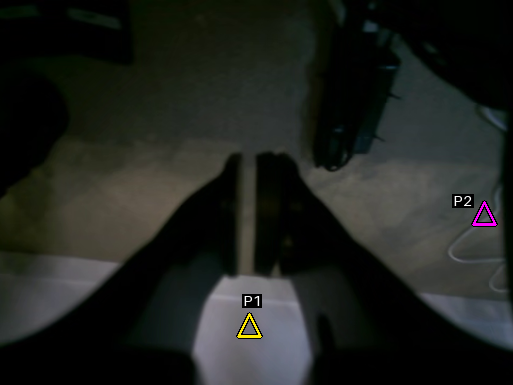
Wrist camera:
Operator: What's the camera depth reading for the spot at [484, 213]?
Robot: 31.1 in.
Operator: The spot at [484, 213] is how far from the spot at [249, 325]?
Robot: 32.0 in.
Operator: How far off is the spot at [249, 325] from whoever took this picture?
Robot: 41.1 in.
